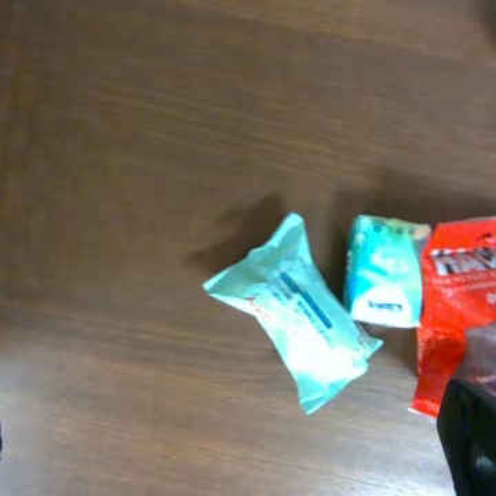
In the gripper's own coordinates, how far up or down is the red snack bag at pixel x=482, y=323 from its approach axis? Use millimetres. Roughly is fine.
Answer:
Go 107 mm down.
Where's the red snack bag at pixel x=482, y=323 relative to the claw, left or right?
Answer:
From what I can see, right.
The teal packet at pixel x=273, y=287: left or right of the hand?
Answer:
Hmm, right.
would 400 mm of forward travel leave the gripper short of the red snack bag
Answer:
no
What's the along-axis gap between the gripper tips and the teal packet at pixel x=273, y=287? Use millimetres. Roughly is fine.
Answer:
Looks like 194 mm.
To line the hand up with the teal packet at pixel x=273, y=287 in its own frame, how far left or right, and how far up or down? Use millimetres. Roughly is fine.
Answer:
The gripper should go 35 mm right and 87 mm down.
